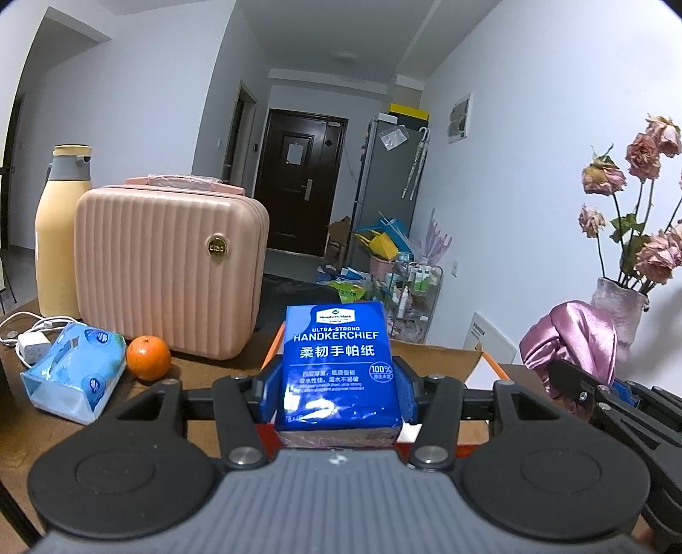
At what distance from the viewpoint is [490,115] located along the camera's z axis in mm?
1511

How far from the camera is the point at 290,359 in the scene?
0.455 feet

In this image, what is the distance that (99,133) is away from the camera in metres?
2.10

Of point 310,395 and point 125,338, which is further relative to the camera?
point 125,338

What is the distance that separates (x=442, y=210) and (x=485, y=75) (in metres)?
1.03

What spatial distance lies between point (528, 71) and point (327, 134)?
3.59m

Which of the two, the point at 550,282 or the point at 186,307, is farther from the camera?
the point at 550,282

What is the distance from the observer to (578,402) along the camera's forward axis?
0.14 m

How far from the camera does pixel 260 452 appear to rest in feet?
0.20

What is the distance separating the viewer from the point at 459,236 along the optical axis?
184.6cm

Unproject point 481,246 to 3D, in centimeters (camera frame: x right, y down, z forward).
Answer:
(74.3, -20.0, 155.2)

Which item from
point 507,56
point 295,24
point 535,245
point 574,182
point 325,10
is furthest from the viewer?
point 295,24

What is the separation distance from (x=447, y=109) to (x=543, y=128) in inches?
56.98

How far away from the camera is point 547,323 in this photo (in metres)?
0.18

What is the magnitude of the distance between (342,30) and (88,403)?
3.48m

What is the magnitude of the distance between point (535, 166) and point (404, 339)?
141.8 cm

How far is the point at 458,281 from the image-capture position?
177.9cm

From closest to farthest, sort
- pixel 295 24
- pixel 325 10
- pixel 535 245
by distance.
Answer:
pixel 535 245 < pixel 325 10 < pixel 295 24

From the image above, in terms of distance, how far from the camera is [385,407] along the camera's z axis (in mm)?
120

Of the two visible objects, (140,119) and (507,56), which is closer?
(507,56)

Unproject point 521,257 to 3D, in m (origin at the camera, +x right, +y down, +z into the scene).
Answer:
(0.758, -0.113, 1.175)

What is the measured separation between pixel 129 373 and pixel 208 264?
192 mm

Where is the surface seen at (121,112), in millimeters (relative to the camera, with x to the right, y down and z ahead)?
(-1988, -1565, 2076)
